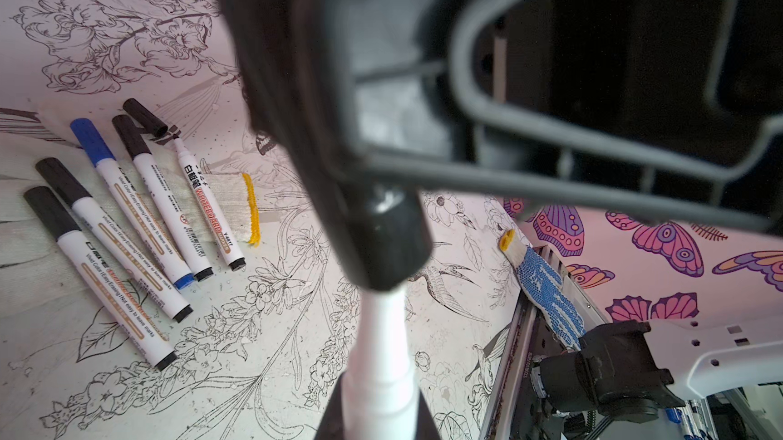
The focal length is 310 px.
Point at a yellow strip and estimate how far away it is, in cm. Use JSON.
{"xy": [252, 198], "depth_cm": 29.3}
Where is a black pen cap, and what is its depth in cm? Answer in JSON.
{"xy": [58, 222], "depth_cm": 19.7}
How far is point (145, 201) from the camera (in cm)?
23.8
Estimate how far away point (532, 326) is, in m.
0.476
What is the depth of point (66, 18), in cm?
27.9
